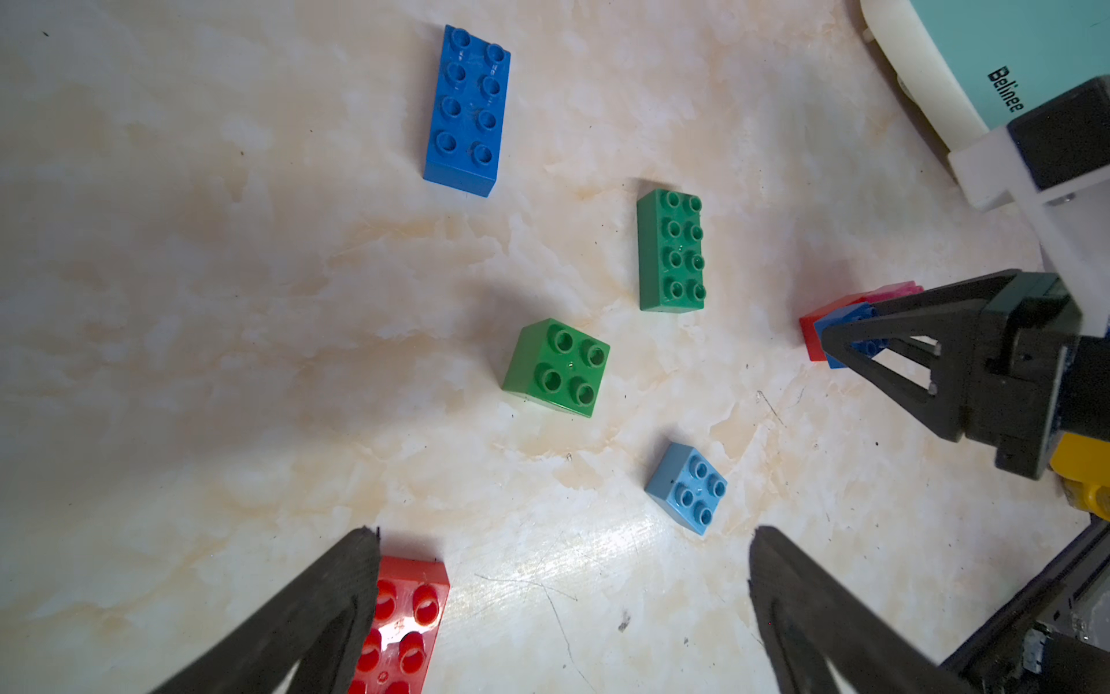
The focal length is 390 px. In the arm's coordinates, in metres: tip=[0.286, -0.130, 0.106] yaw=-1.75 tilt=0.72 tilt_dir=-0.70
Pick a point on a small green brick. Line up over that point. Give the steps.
Small green brick: at (557, 369)
Spot straight below the gripper: (478, 479)
Offset right in the image ~ 0.023 m
Offset up in the image ~ 0.047 m
Image right, in the arm's axes = (cos(yaw), sin(yaw)) = (cos(-1.75), sin(-1.75)) = (-0.178, -0.984)
Image up, in the arm's axes = (-sin(yaw), cos(yaw)) = (0.984, -0.178)
Move = offset right * image right + offset up * image up = 0.023 * (-0.178, -0.984) + 0.047 * (0.984, -0.178) = (0.042, -0.031) m
Goal = tip + move = (0.286, -0.130) + (0.042, -0.031) = (0.328, -0.161) m
Distance to move = sqrt(0.042**2 + (-0.031)**2) = 0.052 m
Lined up before moving (within 0.02 m)? 0.052 >= 0.02, so no
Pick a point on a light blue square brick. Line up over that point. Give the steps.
Light blue square brick: at (688, 487)
Spot straight below the gripper: (478, 479)
Offset right in the image ~ 0.106 m
Offset up in the image ~ -0.009 m
Image right, in the arm's axes = (cos(yaw), sin(yaw)) = (cos(-1.75), sin(-1.75)) = (-0.178, -0.984)
Image up, in the arm's axes = (-sin(yaw), cos(yaw)) = (0.984, -0.178)
Move = offset right * image right + offset up * image up = 0.106 * (-0.178, -0.984) + (-0.009) * (0.984, -0.178) = (-0.028, -0.103) m
Goal = tip + move = (0.286, -0.130) + (-0.028, -0.103) = (0.258, -0.233) m
Distance to move = sqrt((-0.028)**2 + (-0.103)**2) = 0.107 m
Lined up before moving (within 0.02 m)? 0.107 >= 0.02, so no
